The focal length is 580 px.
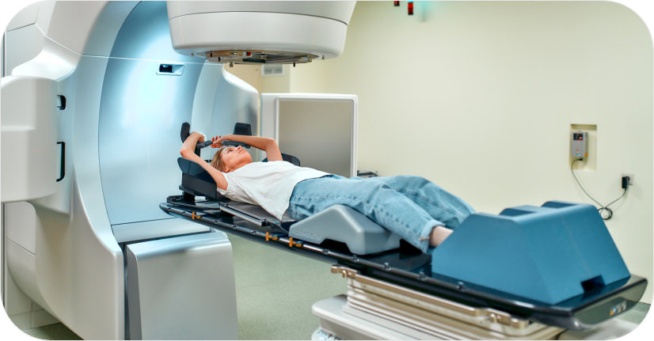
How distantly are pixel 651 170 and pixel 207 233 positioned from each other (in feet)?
7.62

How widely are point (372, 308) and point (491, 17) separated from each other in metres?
2.89

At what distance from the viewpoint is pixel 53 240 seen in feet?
7.98

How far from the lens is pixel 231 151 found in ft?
8.41

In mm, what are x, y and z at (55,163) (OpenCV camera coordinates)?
(-1017, -27, 2174)

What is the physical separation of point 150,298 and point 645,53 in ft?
8.95

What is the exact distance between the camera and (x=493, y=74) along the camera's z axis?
3.71 meters

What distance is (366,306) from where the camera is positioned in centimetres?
135

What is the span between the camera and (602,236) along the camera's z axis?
51.6 inches

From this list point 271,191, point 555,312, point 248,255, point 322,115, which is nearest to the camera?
point 555,312

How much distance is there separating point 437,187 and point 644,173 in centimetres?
201

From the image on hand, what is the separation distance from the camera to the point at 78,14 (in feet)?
7.11

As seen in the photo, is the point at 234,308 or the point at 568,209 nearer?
the point at 568,209

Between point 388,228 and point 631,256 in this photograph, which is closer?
point 388,228

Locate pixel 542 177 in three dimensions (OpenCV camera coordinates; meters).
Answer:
(1.31, 0.04, 3.52)

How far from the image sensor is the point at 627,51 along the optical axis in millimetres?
3111

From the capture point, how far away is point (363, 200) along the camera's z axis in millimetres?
1555

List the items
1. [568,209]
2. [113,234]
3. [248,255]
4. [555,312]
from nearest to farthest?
1. [555,312]
2. [568,209]
3. [113,234]
4. [248,255]

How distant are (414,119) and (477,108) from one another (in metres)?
0.52

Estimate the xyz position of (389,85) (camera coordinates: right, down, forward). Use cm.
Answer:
(47, -63, 432)

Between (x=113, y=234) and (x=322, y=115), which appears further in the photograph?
(x=322, y=115)

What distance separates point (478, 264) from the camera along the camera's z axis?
120 cm

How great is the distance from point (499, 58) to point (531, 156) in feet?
2.15
